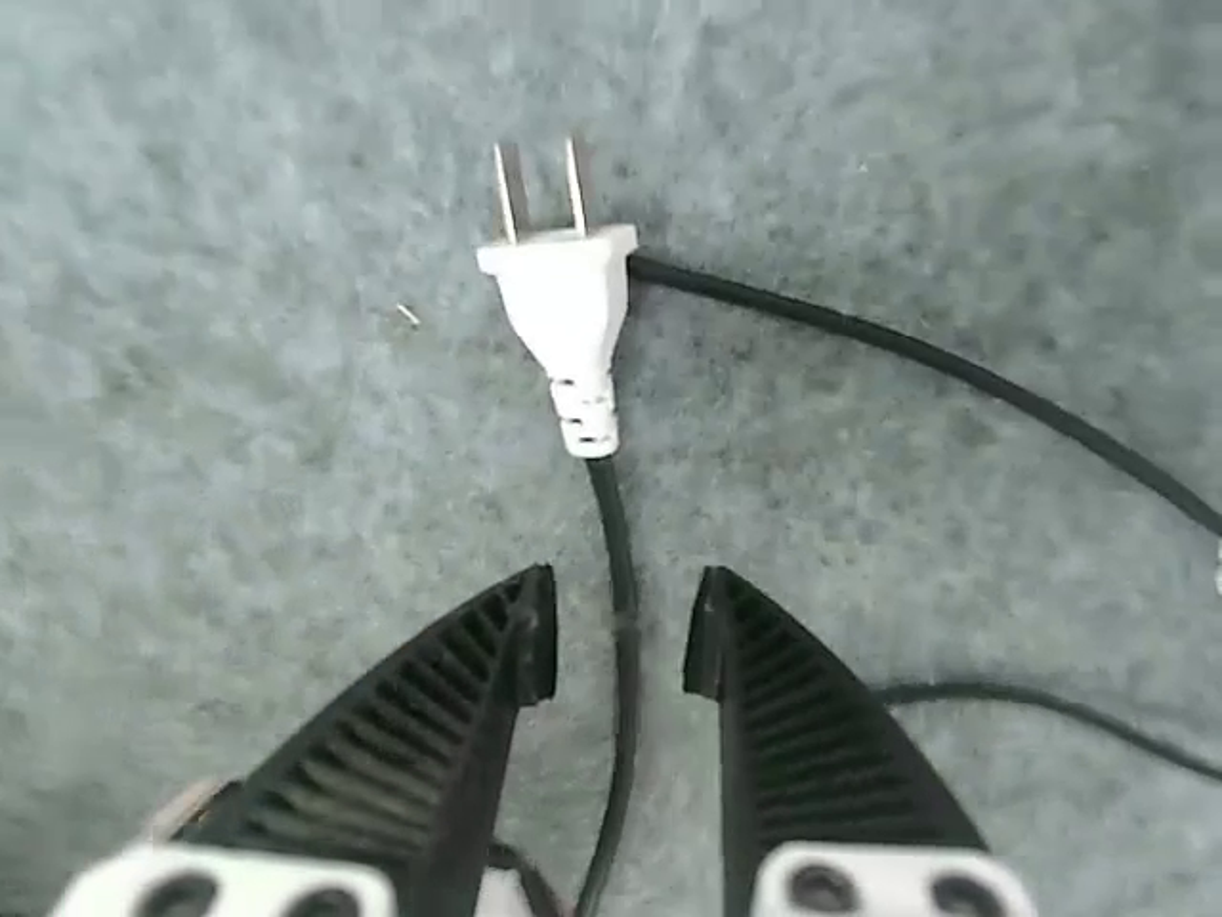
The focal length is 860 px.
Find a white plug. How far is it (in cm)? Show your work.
Pixel: (562, 277)
Endpoints: (501, 290), (624, 302)
Size in pixels = sqrt((624 - 501)^2 + (302 - 290)^2) = 124 px
Real size ≈ 2.0 cm
Distance = focal length * real size / size in pixels = 860 * 2.0 / 124 = 13.9 cm
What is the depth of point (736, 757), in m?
0.092
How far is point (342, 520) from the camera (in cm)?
16.5
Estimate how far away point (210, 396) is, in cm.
15.5
